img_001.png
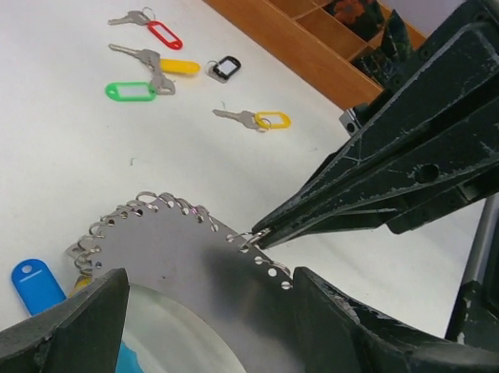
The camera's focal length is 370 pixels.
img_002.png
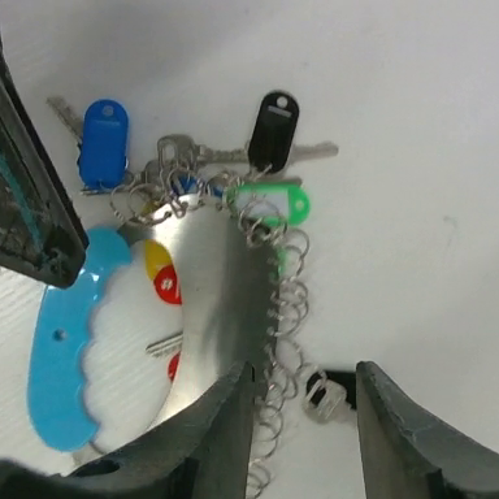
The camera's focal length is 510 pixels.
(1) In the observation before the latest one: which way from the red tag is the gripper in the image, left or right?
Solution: right
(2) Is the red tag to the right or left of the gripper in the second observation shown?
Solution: left
